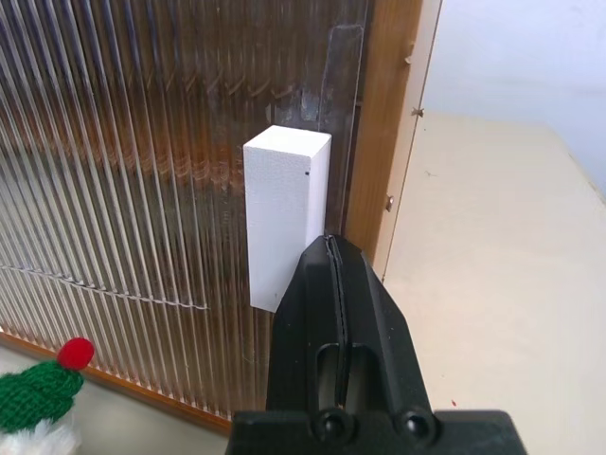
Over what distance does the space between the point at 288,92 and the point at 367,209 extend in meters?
0.037

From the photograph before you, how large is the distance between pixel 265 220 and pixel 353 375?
0.045 m

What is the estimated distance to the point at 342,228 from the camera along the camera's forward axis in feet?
0.350

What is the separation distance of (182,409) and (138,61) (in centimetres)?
18.6

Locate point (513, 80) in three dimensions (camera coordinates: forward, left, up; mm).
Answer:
(657, -389, 263)

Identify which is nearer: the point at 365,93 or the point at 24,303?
the point at 365,93

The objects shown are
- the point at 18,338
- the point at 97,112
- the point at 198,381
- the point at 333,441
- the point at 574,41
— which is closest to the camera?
the point at 333,441

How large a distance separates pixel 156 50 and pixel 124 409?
0.201 meters

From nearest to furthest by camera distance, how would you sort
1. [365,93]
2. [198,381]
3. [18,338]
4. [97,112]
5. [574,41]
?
1. [365,93]
2. [97,112]
3. [198,381]
4. [18,338]
5. [574,41]

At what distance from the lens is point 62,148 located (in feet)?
0.428

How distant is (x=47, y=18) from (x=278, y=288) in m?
0.108

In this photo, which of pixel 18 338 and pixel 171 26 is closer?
pixel 171 26

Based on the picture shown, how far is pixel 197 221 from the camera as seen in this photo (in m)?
0.127

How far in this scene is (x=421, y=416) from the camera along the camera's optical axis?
0.055 meters

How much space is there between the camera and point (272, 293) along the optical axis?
0.109m

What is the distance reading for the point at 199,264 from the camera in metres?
0.136

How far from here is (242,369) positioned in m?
0.160

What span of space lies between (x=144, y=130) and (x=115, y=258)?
0.061 m

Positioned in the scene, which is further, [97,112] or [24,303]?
[24,303]

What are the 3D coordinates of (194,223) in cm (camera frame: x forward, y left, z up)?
(12.8, 3.5, 0.1)

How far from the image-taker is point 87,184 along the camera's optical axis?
0.136 m

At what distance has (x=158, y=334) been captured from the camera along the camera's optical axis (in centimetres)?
16.8

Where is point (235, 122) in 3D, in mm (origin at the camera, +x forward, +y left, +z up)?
(104, 17, 29)
